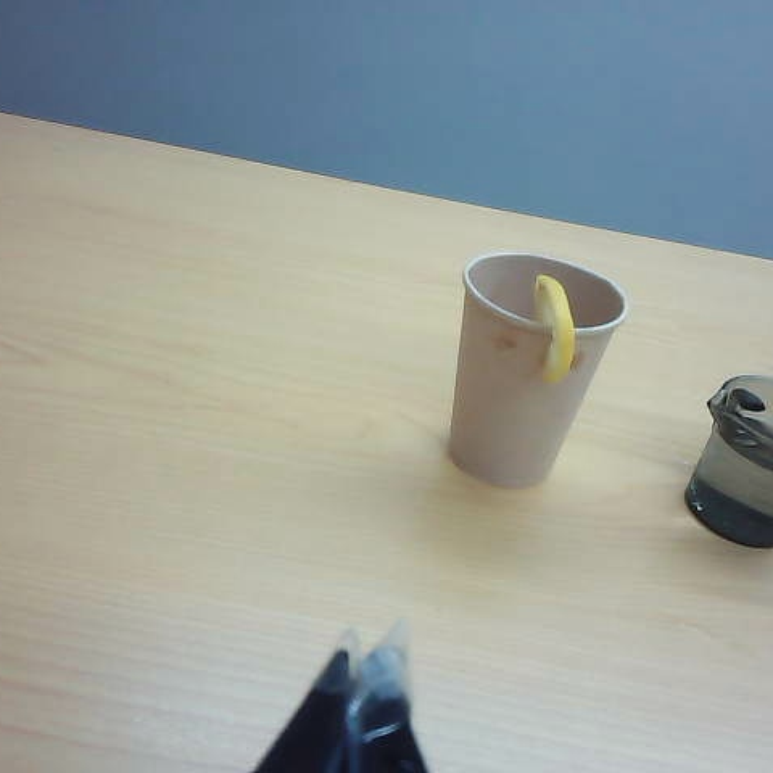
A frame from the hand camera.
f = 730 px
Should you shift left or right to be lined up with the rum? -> right
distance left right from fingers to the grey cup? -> right 156 mm
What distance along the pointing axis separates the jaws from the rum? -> 202 mm
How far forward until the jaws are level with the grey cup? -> 200 mm
